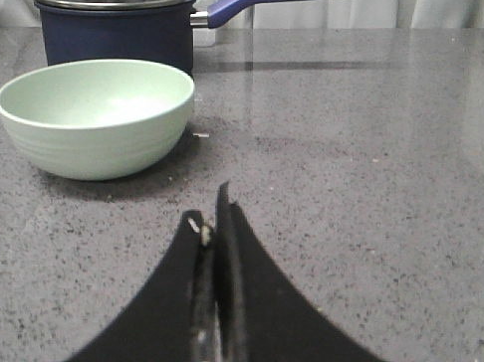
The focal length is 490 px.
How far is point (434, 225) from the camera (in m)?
0.284
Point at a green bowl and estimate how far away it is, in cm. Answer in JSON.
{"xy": [94, 116], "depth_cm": 39.9}
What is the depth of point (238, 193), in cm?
31.9
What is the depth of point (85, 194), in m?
0.321
